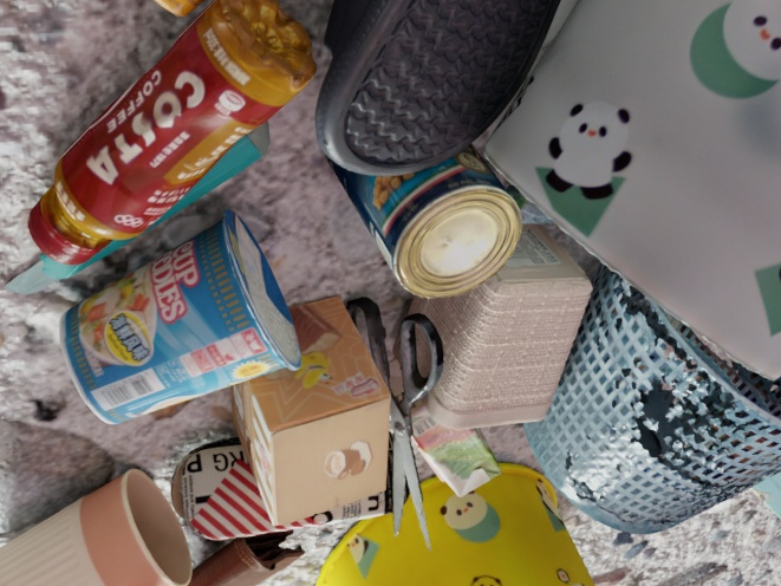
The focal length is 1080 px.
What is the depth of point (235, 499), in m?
0.720
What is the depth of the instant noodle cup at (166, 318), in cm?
60.8
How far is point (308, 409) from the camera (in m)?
0.647
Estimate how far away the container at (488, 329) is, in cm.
71.4
